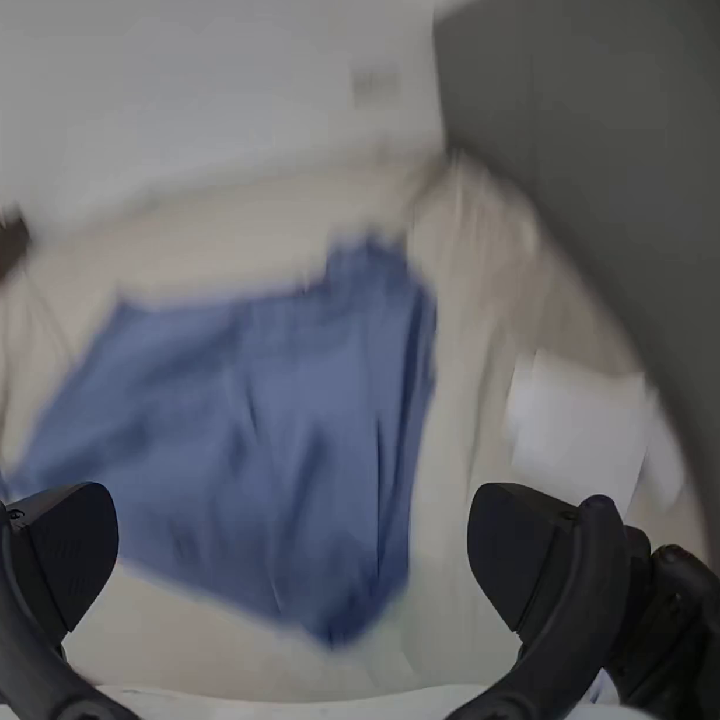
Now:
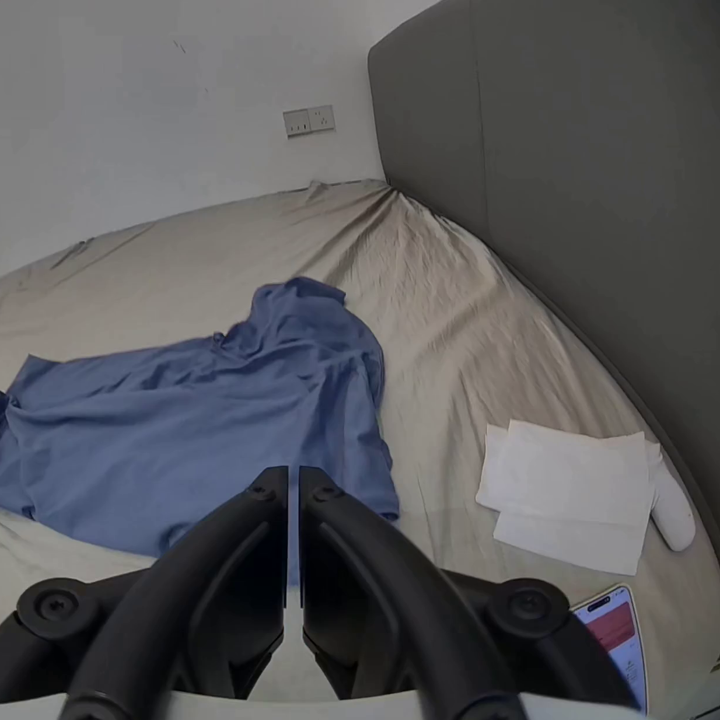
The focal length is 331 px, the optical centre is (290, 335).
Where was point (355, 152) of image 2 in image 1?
[417, 109]
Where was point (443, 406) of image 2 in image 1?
[483, 345]
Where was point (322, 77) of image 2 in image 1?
[382, 40]
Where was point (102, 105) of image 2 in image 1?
[166, 68]
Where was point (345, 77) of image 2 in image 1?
[405, 40]
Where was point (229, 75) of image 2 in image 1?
[290, 38]
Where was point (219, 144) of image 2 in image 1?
[284, 103]
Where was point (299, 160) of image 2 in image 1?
[362, 119]
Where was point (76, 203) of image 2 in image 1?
[145, 160]
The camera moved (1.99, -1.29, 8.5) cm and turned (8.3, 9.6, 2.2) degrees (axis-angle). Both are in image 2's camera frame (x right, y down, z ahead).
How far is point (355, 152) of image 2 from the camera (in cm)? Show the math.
Match in image 1: (417, 109)
Lens distortion: too large to triangulate
Estimated depth ~ 112.2 cm
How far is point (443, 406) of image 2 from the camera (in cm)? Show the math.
Match in image 1: (483, 345)
Lens distortion: too large to triangulate
Estimated depth ~ 31.5 cm
